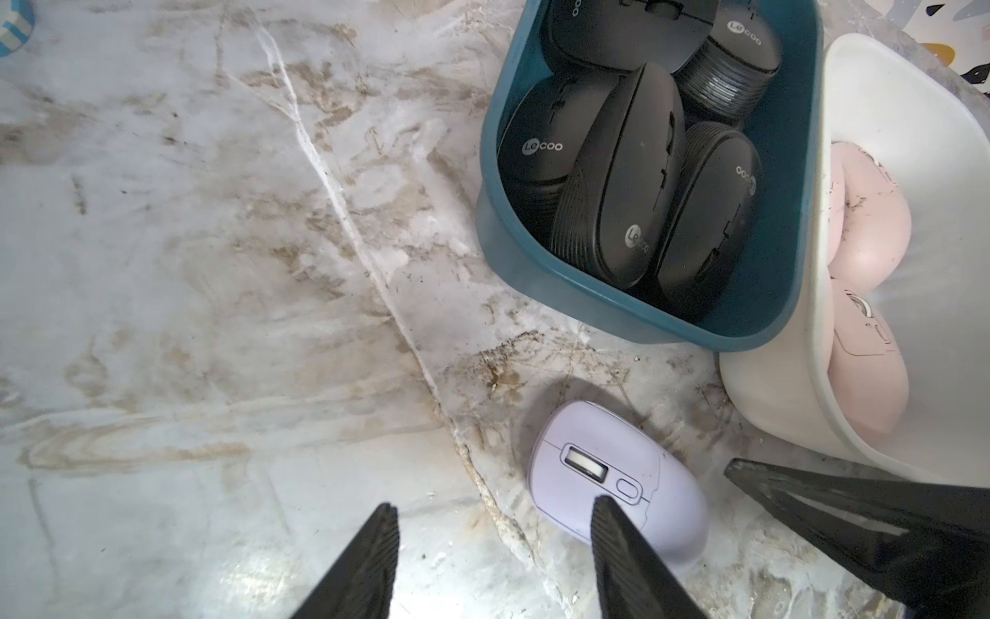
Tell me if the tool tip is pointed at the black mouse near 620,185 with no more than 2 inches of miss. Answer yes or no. no
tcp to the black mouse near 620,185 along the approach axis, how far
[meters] roughly 0.085 meters
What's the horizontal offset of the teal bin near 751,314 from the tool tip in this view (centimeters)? right 13.1 centimeters
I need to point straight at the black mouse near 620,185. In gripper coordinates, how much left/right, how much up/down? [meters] right 0.053 meters, then up 0.071 meters
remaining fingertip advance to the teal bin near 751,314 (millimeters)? roughly 94 millimeters
